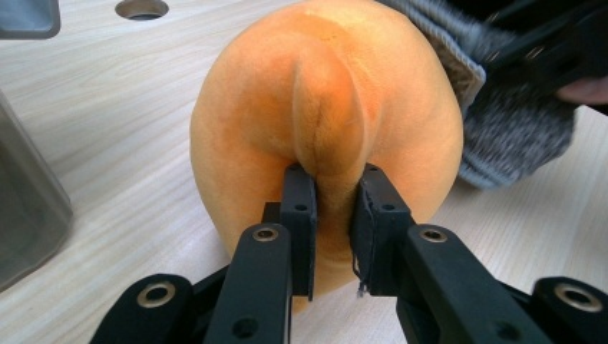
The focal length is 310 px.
Find the distance between the point at (268, 179) and the camera. Use a full sentence.

The z-distance from the camera to the point at (268, 179) is 0.101 m.

Find the distance between the point at (448, 284) and the camera. Use a full sentence.

The z-distance from the camera to the point at (448, 284) is 0.056 m.

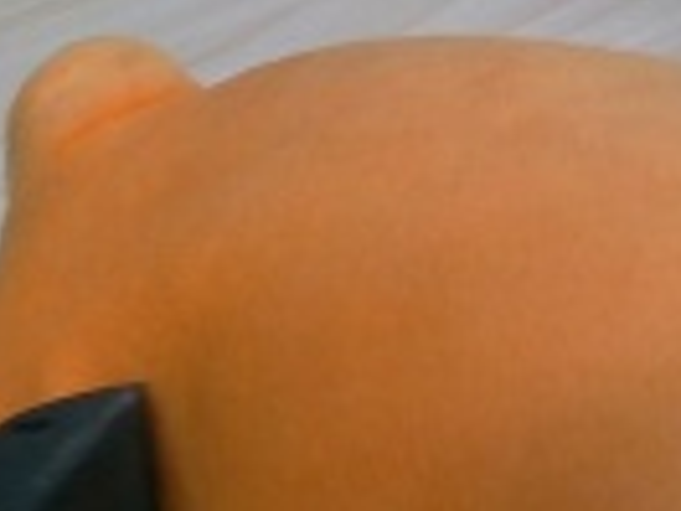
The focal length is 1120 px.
Find the distance between the point at (260, 358) and the camera. Use a full sentence.

The z-distance from the camera to the point at (260, 358) is 0.096 m.

Find the distance between the point at (152, 301) and the camera. Use a full sentence.

The z-distance from the camera to the point at (152, 301) is 0.105 m.

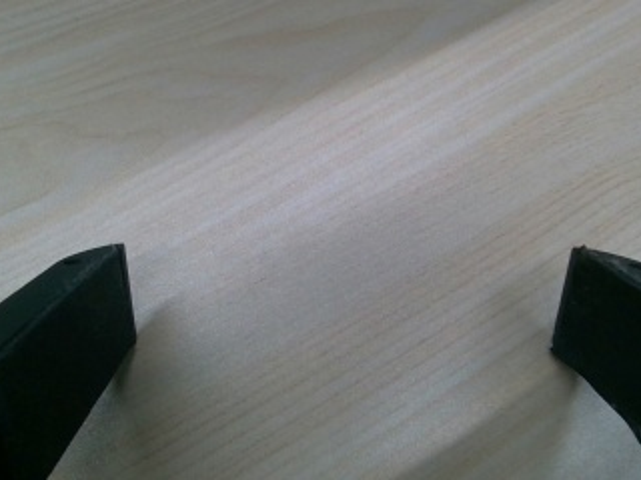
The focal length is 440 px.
Find the distance between the point at (551, 245) and the camera. Use a full sentence.

The z-distance from the camera to the point at (551, 245) is 0.111 m.

Find the distance between the point at (37, 167) and the camera. Use a full sentence.

The z-distance from the camera to the point at (37, 167) is 0.117 m.

